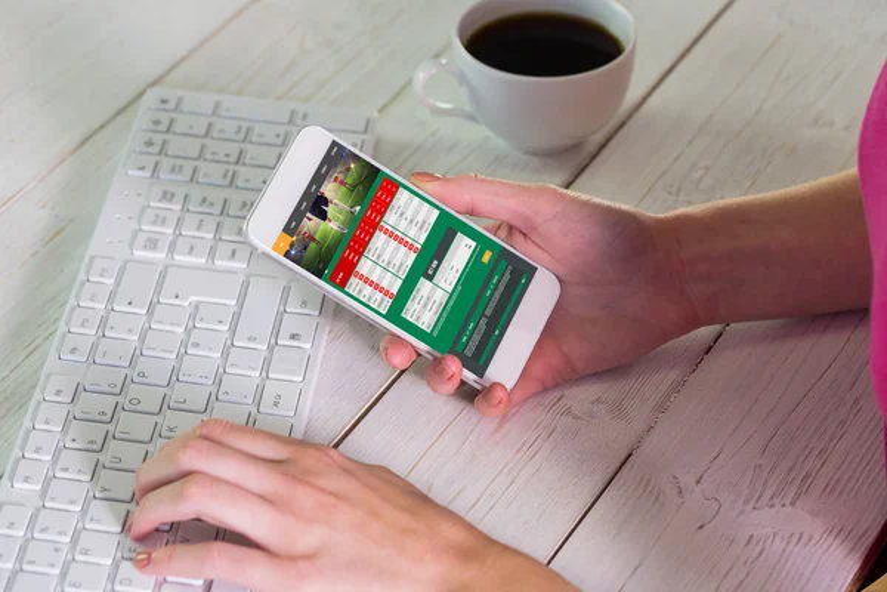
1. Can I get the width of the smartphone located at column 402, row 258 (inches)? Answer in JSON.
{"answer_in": 2.3}
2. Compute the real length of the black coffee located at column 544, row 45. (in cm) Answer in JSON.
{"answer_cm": 7.6}
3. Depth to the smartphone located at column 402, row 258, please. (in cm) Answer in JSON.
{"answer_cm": 70.4}
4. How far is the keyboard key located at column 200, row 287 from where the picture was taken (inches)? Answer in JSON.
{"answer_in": 28.6}
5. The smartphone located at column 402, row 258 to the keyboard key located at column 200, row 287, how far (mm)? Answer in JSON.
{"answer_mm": 94}
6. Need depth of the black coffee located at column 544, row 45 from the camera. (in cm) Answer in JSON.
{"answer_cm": 78.3}
